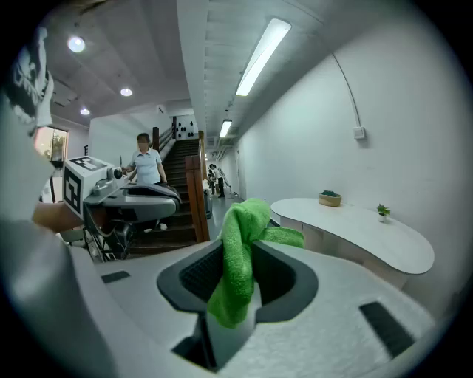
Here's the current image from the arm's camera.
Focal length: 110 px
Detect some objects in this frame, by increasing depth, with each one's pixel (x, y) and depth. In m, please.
- small potted plant: [327, 198]; 0.806 m
- fluorescent ceiling light: [227, 123]; 2.535 m

